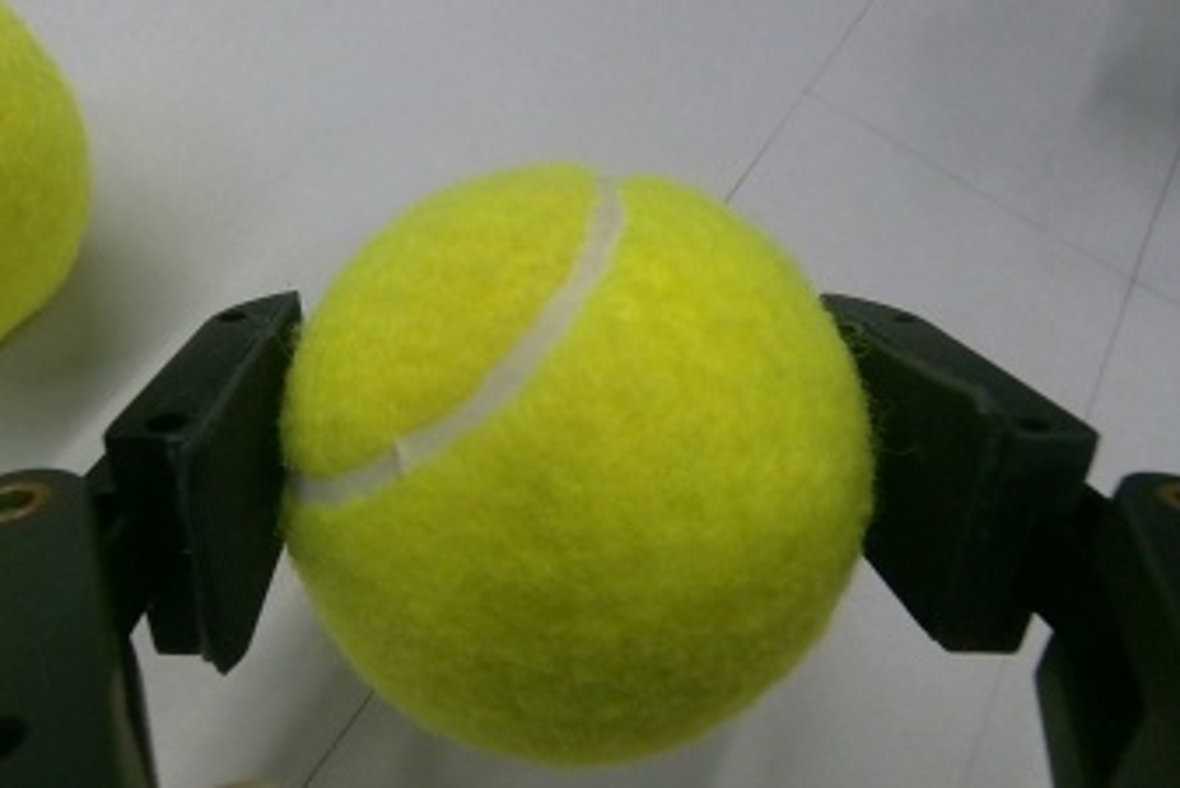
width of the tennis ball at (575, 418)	0.065 m
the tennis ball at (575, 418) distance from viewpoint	0.071 m
